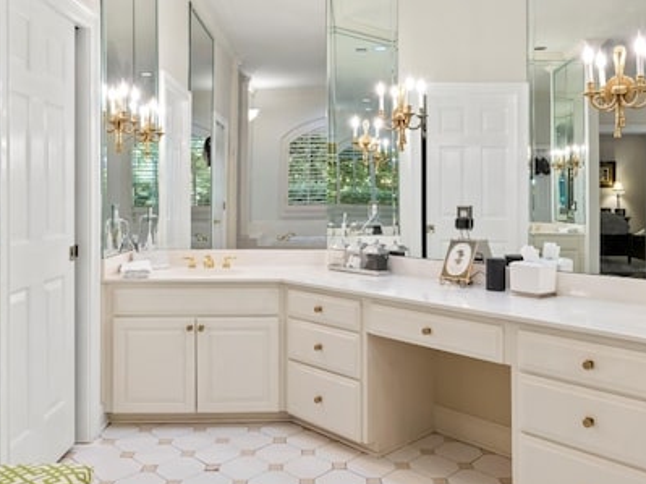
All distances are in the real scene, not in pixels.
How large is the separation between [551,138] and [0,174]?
2376 mm

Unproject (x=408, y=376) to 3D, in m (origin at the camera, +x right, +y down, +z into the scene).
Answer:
(0.45, 0.70, 2.99)

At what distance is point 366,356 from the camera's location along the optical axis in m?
2.76

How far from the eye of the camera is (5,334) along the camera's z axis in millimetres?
2159

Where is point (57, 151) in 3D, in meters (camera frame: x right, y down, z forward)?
(-1.25, -0.43, 2.59)

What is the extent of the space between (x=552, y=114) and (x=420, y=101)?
0.75 m

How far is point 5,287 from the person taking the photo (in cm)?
213

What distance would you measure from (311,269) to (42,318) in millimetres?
1538

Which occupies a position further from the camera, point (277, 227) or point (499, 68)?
point (277, 227)

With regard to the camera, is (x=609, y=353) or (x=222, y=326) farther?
(x=222, y=326)

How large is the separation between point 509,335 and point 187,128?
2.39 metres

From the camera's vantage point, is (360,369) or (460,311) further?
(360,369)

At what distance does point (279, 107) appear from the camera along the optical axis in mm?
3588

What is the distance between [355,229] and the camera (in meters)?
3.48

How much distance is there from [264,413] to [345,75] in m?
2.07

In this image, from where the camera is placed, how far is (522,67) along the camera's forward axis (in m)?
2.73

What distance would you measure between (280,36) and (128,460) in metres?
2.60

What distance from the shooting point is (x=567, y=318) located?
2090 millimetres

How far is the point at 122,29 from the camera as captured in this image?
3.21 m

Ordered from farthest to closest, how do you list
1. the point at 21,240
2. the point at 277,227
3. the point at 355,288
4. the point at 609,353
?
the point at 277,227 > the point at 355,288 > the point at 21,240 > the point at 609,353

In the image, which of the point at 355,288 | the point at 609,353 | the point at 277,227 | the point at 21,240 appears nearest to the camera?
the point at 609,353

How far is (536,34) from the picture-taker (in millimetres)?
2658

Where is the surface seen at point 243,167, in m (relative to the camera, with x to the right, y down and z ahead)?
(-0.52, -0.49, 3.62)
